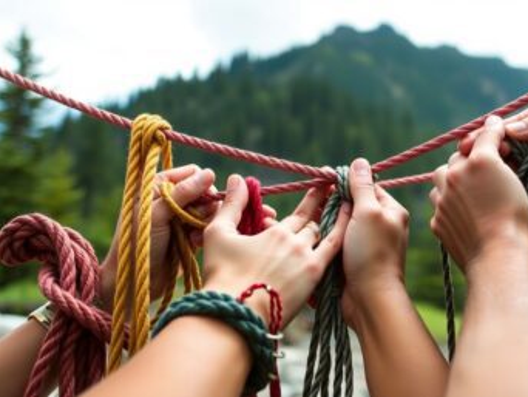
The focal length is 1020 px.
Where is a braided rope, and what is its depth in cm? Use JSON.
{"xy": [448, 301], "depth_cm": 94.5}
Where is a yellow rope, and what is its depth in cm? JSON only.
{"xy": [139, 238], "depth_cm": 88.5}
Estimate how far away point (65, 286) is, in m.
0.909
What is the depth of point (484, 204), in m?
0.827
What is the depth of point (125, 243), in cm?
90.3
